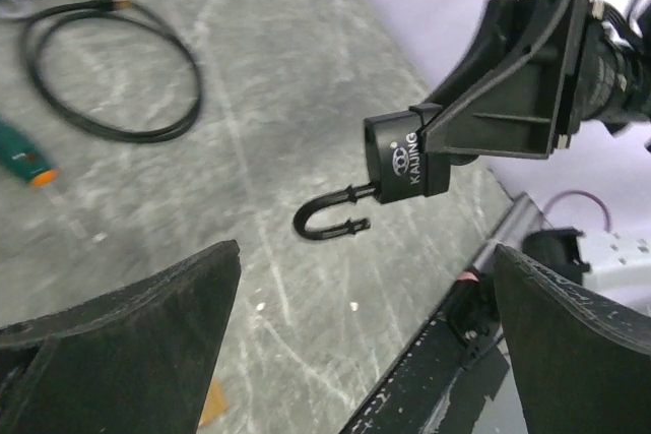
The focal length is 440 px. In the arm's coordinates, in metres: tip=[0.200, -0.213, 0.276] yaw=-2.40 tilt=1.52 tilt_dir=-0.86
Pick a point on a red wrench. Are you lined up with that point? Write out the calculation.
Red wrench: pixel (2, 4)
Spot straight below the gripper: (152, 388)
Error right in the picture ≈ -0.208 m
Error up in the picture ≈ 0.272 m
Picture right, in the arm's axes = (cos(yaw), sin(yaw)) = (cos(-2.40), sin(-2.40)) = (-0.737, -0.675)
Picture up, in the arm's axes = (-sin(yaw), cos(yaw)) = (0.675, -0.737)
Move = error right × picture right + error up × picture up = -0.208 × (-0.737, -0.675) + 0.272 × (0.675, -0.737) = (0.337, -0.060) m
Target = tip + move = (0.200, -0.213) + (0.337, -0.060) = (0.537, -0.273) m
Distance to move = √(0.337² + (-0.060)²) = 0.342 m
Lined up (within 0.02 m)? 0.342 ≥ 0.02, so no
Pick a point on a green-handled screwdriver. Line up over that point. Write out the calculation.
Green-handled screwdriver: pixel (14, 149)
Spot straight below the gripper: (152, 388)
Error right in the picture ≈ -0.142 m
Error up in the picture ≈ 0.133 m
Picture right, in the arm's axes = (cos(yaw), sin(yaw)) = (cos(-2.40), sin(-2.40)) = (-0.737, -0.675)
Picture up, in the arm's axes = (-sin(yaw), cos(yaw)) = (0.675, -0.737)
Move = error right × picture right + error up × picture up = -0.142 × (-0.737, -0.675) + 0.133 × (0.675, -0.737) = (0.194, -0.002) m
Target = tip + move = (0.200, -0.213) + (0.194, -0.002) = (0.394, -0.215) m
Distance to move = √(0.194² + (-0.002)²) = 0.194 m
Lined up to begin with (within 0.02 m)? 0.194 ≥ 0.02, so no
